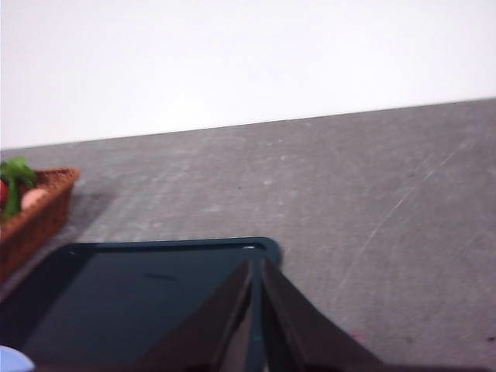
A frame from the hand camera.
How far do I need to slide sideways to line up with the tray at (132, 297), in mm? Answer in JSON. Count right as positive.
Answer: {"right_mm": -112}
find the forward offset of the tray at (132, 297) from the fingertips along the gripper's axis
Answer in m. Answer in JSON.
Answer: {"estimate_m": 0.160}
